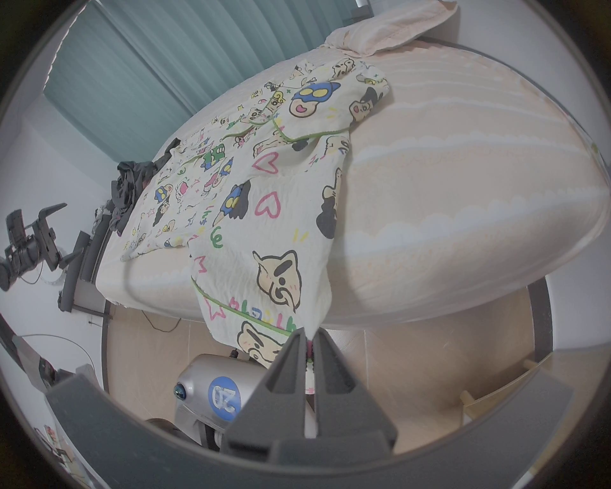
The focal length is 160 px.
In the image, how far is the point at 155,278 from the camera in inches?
7.24

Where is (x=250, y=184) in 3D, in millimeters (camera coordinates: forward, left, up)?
(126, 44, 49)

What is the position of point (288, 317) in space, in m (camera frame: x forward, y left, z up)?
(0.097, 0.010, -0.045)

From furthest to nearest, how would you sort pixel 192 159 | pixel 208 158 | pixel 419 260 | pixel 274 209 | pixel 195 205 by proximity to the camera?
pixel 192 159
pixel 208 158
pixel 195 205
pixel 274 209
pixel 419 260

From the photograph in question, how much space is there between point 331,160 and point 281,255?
0.275 feet

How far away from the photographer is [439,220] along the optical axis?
0.087m

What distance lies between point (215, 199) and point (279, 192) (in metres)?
0.087

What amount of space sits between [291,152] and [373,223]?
9.3 cm

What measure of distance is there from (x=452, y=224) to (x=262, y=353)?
0.153 metres

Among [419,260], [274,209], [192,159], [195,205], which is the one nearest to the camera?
[419,260]

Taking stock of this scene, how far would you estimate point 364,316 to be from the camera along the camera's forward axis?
0.379ft

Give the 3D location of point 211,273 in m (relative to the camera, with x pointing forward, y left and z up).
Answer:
(0.114, 0.071, -0.022)

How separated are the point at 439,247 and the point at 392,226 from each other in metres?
0.034

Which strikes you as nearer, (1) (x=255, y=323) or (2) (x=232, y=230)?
(1) (x=255, y=323)

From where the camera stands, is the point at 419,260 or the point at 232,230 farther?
the point at 232,230

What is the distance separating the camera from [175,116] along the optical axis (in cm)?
117.4

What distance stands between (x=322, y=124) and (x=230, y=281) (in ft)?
0.521

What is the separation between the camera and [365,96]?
0.414ft

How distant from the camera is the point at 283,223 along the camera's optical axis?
0.114 m

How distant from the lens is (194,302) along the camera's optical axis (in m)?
0.164

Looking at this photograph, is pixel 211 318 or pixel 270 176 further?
pixel 270 176

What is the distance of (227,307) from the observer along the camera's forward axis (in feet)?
0.342

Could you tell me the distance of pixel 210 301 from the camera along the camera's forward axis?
0.107m
